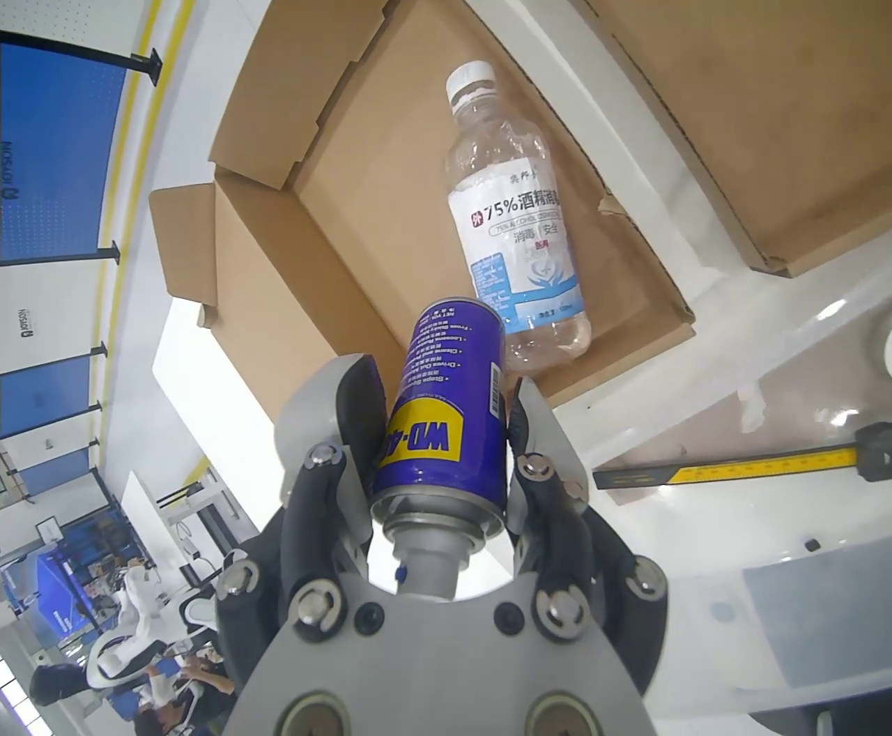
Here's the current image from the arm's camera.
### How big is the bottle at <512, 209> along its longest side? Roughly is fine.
183 millimeters

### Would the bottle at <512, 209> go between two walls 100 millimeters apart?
yes

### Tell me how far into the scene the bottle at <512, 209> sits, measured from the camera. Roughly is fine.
178 millimeters

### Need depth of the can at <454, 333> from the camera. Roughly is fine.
135 millimeters

